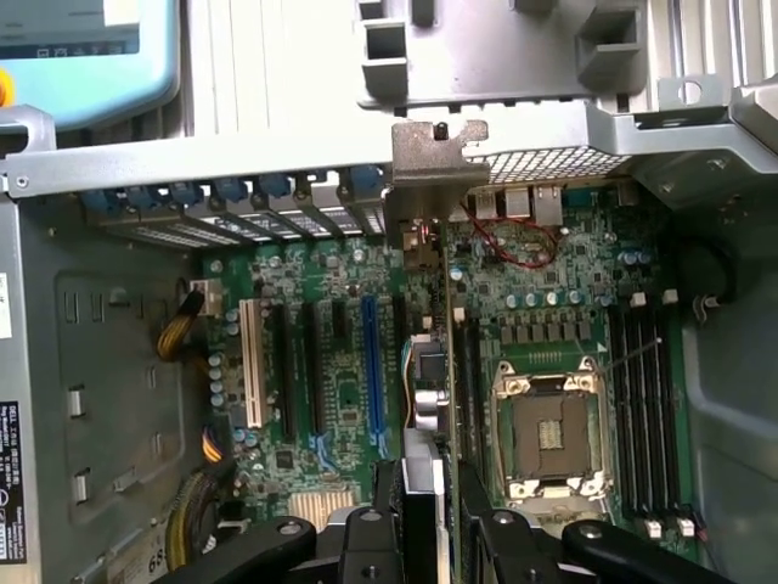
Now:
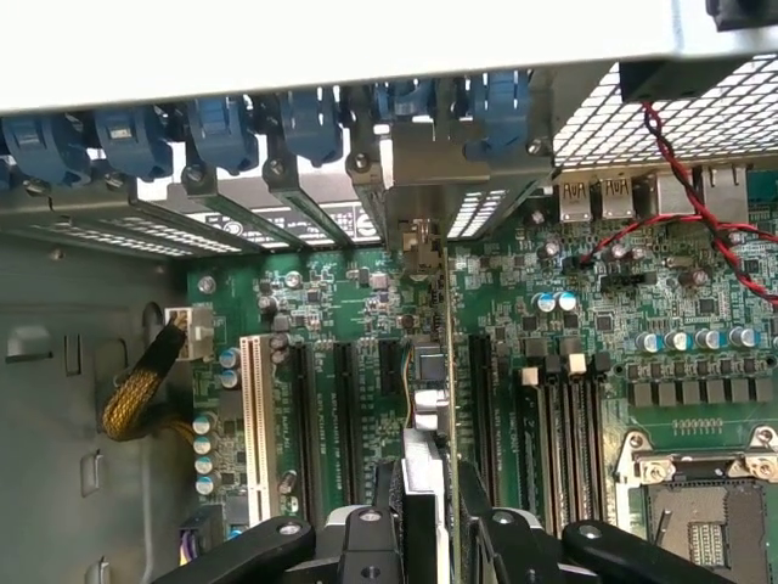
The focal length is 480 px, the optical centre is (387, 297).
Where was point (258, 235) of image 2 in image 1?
[250, 232]
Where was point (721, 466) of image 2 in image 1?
[560, 383]
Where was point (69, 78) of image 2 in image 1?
[169, 170]
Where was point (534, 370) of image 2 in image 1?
[430, 318]
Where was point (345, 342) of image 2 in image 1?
[310, 303]
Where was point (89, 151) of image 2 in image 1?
[160, 191]
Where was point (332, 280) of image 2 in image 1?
[301, 262]
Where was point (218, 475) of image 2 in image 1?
[225, 394]
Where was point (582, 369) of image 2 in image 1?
[463, 318]
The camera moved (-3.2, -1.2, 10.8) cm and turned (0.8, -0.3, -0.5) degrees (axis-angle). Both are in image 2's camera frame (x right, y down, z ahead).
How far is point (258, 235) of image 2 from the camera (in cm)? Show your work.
In image 1: (250, 232)
Lens distortion: small
Corrected for the turn = (250, 232) rotated by (-0.8, 0.3, 0.5) degrees = (253, 238)
Shift in x = 253 - 258 = -5 px, too small to triangulate
Depth: about 18.2 cm
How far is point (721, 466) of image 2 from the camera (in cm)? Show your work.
In image 1: (560, 383)
Lens distortion: small
Corrected for the turn = (560, 383) rotated by (-0.8, 0.3, 0.5) degrees = (563, 392)
Shift in x = 563 - 721 = -158 px
Pixels from centre = 563 - 387 = 176 px
Depth = (focal length * move right - pixels from centre * move ahead) / shift = (480 * (-3.2) - 176 * 10.8) / (-158) = (-1536 - 1900.8) / (-158) = -3436.8 / (-158) = 21.8 cm
